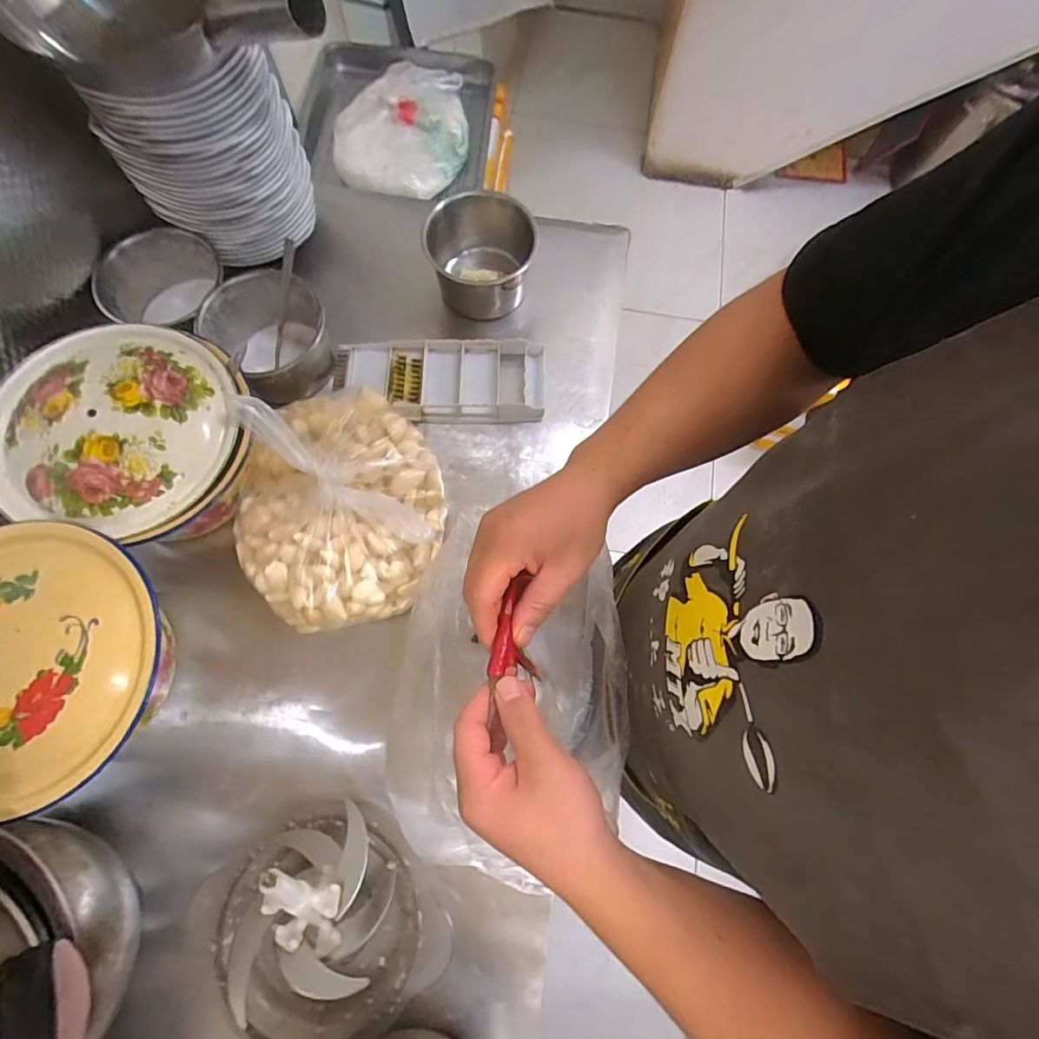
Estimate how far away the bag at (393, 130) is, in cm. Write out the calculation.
Opposite edges: (402, 60), (402, 197)
True size ≈ 23.5 cm
Apparent size = 197 - 60 = 137 px
Focal length ≈ 510 px
Distance = focal length × true size / apparent size = 510 × 23.5 / 137 = 87.5 cm
